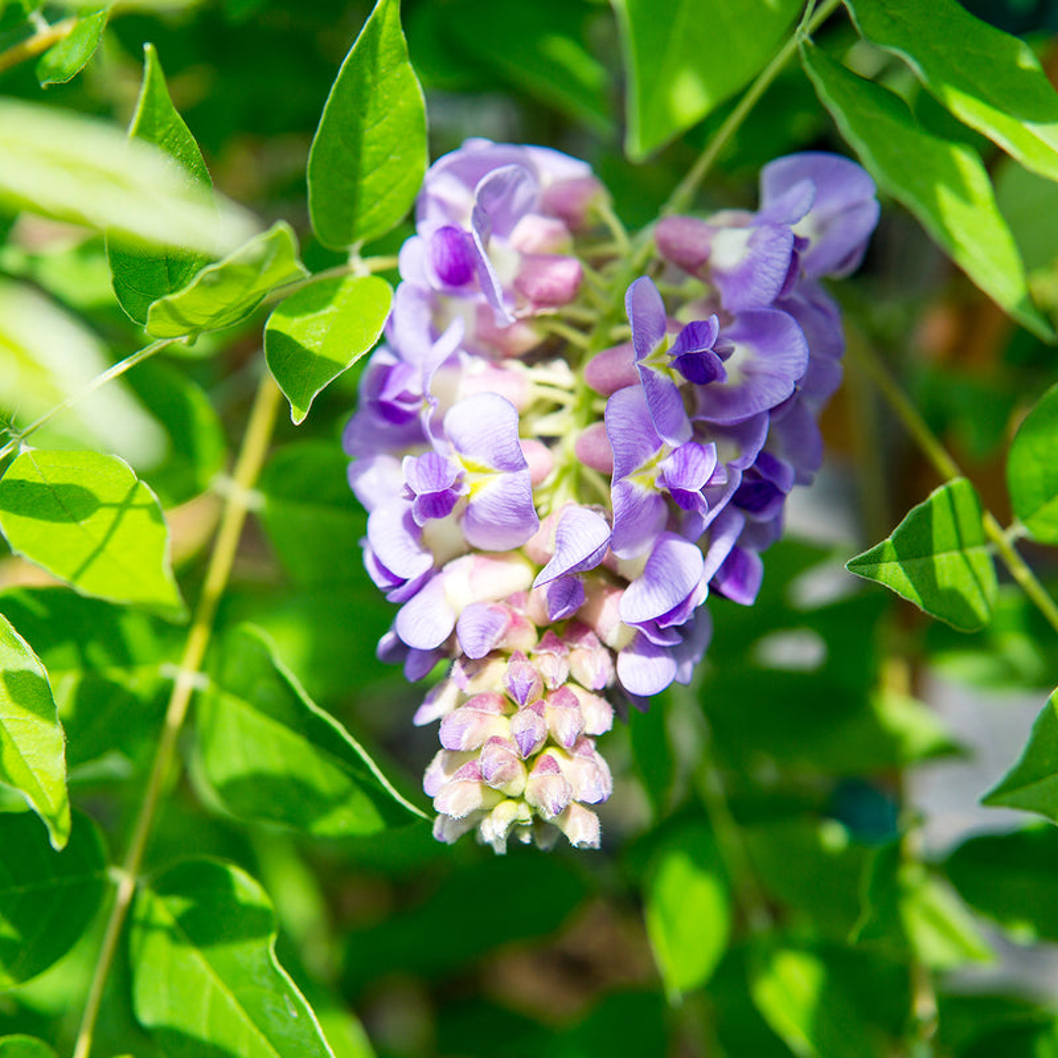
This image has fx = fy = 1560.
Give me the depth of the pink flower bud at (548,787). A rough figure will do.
21 cm

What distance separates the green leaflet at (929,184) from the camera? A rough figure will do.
22 cm

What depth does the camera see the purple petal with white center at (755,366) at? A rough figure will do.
22 cm

